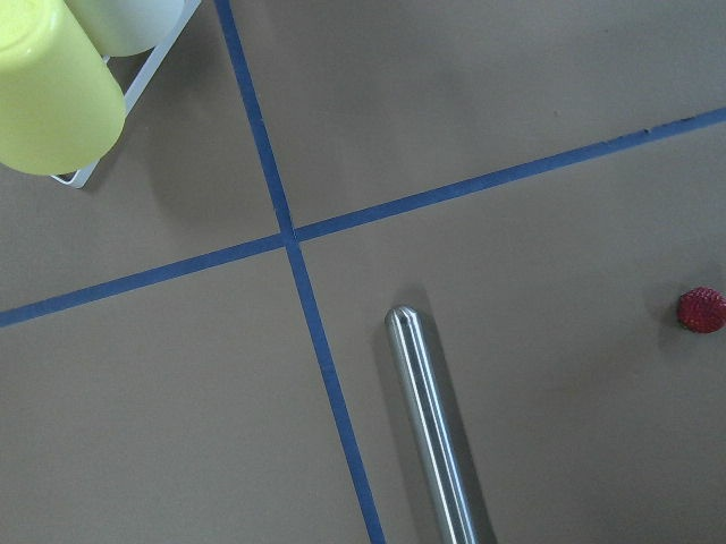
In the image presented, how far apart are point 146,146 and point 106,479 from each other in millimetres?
229

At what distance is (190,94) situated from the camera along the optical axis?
1.197 ft

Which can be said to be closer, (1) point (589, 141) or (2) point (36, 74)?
(2) point (36, 74)

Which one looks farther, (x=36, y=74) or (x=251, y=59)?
(x=251, y=59)

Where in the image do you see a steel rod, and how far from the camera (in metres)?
[436,431], 0.351 metres

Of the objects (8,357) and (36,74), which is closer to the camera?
(36,74)

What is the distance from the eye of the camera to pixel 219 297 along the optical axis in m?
0.362

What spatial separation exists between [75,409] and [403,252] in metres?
0.247

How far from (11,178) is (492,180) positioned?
33.1cm

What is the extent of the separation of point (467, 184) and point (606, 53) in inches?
5.41

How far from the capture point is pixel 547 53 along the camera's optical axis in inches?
14.71

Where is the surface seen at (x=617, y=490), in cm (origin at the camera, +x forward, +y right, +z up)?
(36.6, 17.7, -15.0)

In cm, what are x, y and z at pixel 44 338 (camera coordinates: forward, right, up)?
(35.7, -21.6, -4.3)

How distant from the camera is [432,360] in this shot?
0.364 meters

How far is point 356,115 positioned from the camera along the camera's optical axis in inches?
14.50

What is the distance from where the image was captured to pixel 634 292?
370mm

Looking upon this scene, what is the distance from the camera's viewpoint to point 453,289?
0.367 meters

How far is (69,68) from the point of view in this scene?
0.244 metres
